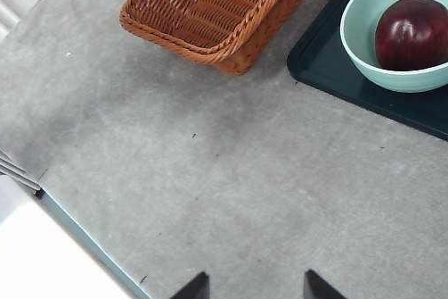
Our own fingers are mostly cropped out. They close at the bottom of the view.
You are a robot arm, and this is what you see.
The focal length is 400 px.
Compared with the jaws, the plum is off to the right.
Compared with the jaws, the bowl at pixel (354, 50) is off to the right.
